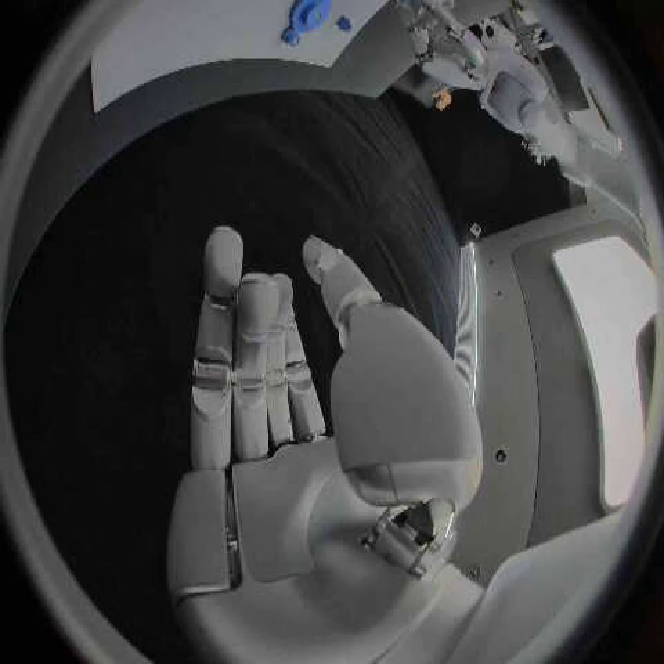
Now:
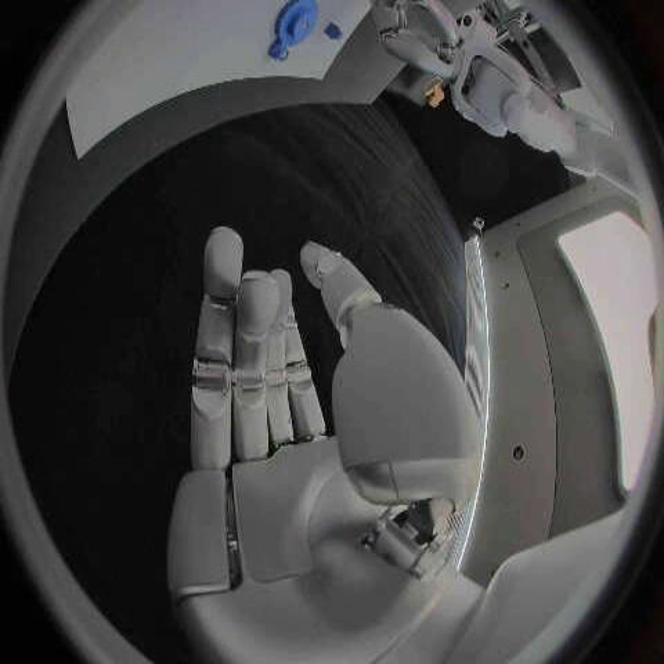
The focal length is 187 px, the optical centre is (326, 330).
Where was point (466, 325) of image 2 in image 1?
[457, 328]
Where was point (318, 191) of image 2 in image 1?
[319, 179]
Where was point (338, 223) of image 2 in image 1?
[336, 212]
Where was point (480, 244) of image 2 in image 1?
[476, 250]
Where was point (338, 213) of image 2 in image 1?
[337, 203]
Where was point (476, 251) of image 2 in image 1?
[471, 256]
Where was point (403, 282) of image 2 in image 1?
[397, 278]
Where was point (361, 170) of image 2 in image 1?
[363, 163]
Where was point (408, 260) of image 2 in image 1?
[403, 257]
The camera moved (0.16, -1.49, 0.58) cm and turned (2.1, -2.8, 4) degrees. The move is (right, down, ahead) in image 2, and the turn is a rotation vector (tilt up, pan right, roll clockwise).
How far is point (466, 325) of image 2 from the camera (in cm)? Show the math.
In image 1: (457, 328)
Lens distortion: too large to triangulate
Estimated depth ~ 170.8 cm
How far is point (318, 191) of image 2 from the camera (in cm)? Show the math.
In image 1: (319, 179)
Lens distortion: too large to triangulate
Estimated depth ~ 77.5 cm
